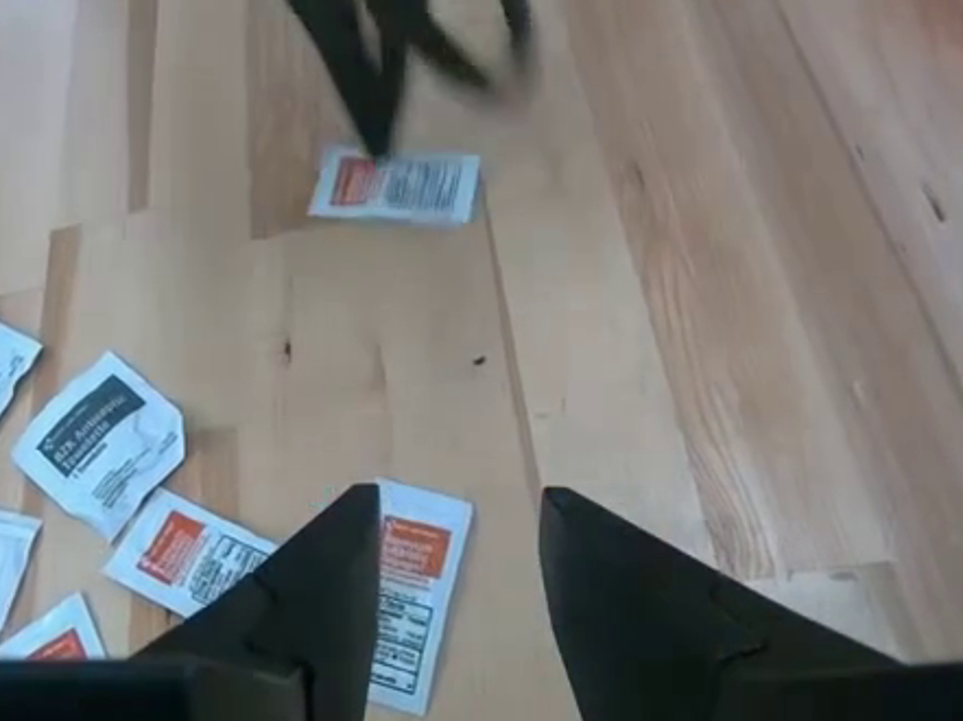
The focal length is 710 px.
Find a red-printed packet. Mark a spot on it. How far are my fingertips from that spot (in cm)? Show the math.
Where the fingertips would meet: pixel (467, 513), depth: about 10.9 cm
Red-printed packet: pixel (411, 569), depth: about 21.1 cm
Forward = object depth - fingertip depth = 21.1 - 10.9 = 10.2 cm
Right of the fingertips: about -0.7 cm
Down from the fingertips: about 3.4 cm
Straight-line distance = sqrt(forward^2 + right^2 + down^2) = sqrt(10.2^2 + (-0.7)^2 + 3.4^2) = 10.8 cm
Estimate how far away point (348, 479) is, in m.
0.225
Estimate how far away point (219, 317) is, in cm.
25.9
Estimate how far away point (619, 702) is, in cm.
7.8
